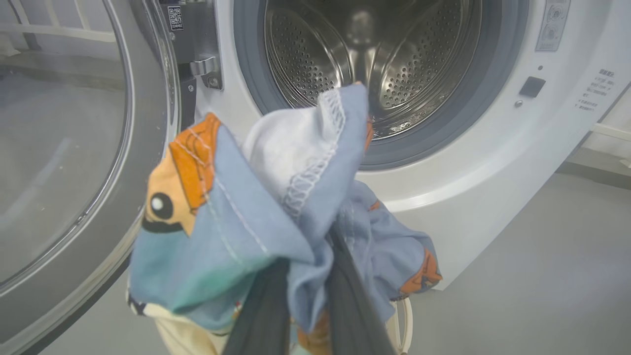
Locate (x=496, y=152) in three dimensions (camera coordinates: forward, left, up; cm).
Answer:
(31.8, -24.0, 2.9)

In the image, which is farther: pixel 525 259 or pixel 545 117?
pixel 525 259

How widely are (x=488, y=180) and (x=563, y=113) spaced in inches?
4.37

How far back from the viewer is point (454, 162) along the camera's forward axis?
0.34 metres

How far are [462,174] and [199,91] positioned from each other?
37.9 centimetres

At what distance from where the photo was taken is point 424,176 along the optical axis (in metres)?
0.36

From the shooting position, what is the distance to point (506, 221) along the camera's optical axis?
14.58 inches

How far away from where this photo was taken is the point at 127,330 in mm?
407

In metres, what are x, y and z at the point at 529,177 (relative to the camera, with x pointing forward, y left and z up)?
(0.319, -0.288, -0.005)

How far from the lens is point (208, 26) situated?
0.861 ft

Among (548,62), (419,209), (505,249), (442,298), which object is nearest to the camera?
(548,62)

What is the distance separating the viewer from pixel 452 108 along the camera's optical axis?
309 mm

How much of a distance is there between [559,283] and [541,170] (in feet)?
1.65

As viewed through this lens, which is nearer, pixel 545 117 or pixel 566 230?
pixel 545 117

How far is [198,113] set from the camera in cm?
33.9

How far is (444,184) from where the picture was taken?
35.8 centimetres

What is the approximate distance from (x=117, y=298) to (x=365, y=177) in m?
0.51
